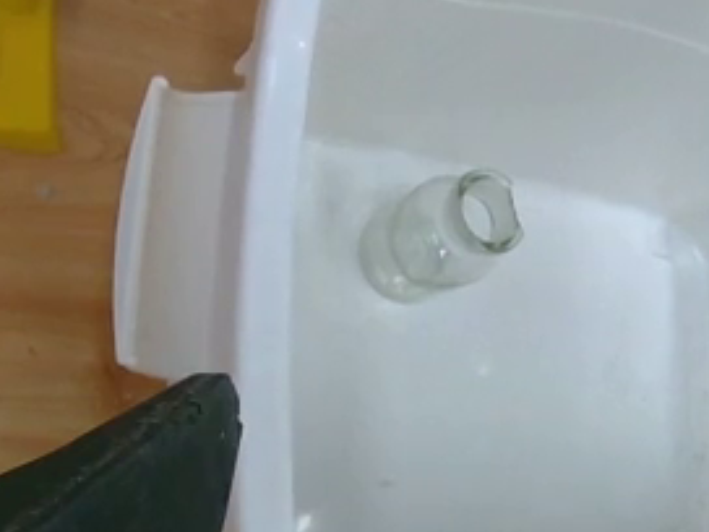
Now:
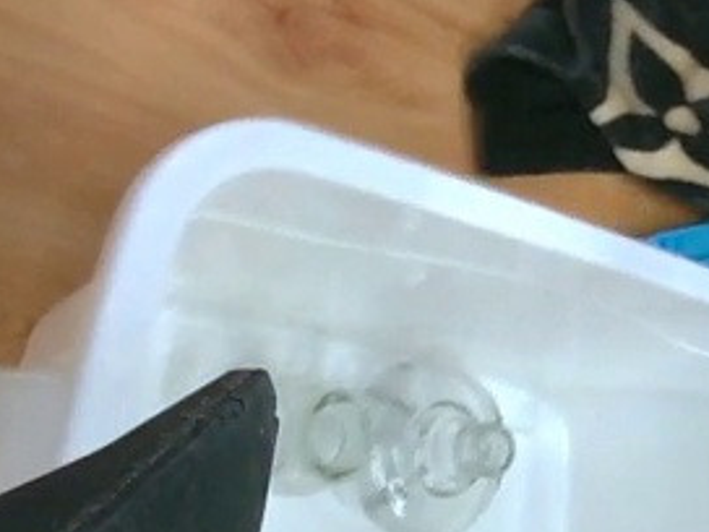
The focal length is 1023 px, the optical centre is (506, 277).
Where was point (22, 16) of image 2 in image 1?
out of view
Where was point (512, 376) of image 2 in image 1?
[641, 197]
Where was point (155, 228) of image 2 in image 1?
out of view
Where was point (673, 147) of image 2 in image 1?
out of view
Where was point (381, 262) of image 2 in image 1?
[510, 24]
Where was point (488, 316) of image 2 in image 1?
[615, 98]
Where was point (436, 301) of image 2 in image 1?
[564, 82]
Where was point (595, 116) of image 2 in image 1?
out of view
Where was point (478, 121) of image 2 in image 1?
out of view
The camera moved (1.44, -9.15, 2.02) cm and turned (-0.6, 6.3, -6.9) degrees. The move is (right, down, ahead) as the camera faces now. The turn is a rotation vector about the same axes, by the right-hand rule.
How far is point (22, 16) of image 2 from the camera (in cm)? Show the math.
Match in image 1: out of view, so can't triangulate
Depth by eye ≈ 40.5 cm
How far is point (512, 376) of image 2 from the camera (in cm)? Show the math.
Match in image 1: (641, 197)
Lens distortion: small
Corrected for the turn = (641, 197) rotated by (0.6, -6.3, 6.9) degrees = (537, 197)
Parallax in y = 197 - 376 = -179 px
Pixels from centre = 197 - 277 = -80 px
Depth = (focal length × move down - pixels from centre × move ahead) / parallax = (1023 × (-9.15) - (-80) × 2.02) / (-179) = (-9360.45 - (-161.6)) / (-179) = -9198.85 / (-179) = 51.4 cm
